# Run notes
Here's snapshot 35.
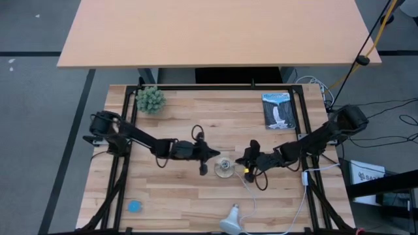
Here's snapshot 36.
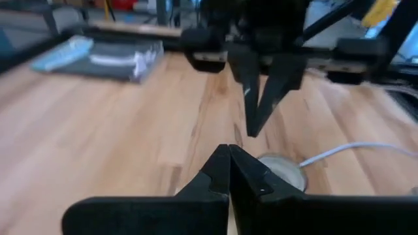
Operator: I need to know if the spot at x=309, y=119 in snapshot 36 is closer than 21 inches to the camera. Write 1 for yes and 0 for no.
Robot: 1
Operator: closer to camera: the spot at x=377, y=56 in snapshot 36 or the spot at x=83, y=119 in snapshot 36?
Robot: the spot at x=377, y=56 in snapshot 36
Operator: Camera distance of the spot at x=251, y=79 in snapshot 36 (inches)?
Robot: 8 inches
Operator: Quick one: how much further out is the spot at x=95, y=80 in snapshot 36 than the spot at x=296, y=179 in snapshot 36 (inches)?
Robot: 9 inches
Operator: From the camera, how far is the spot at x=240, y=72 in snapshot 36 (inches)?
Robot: 8 inches
